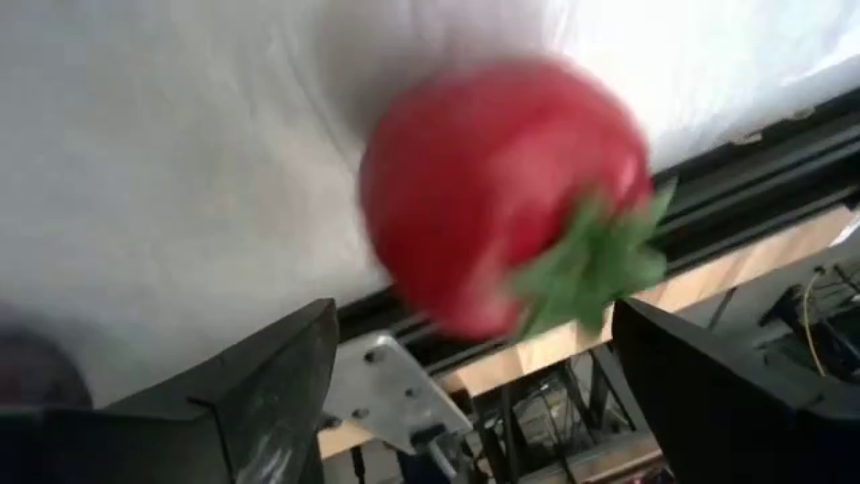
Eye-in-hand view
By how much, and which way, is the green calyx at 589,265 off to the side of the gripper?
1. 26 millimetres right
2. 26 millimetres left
1.
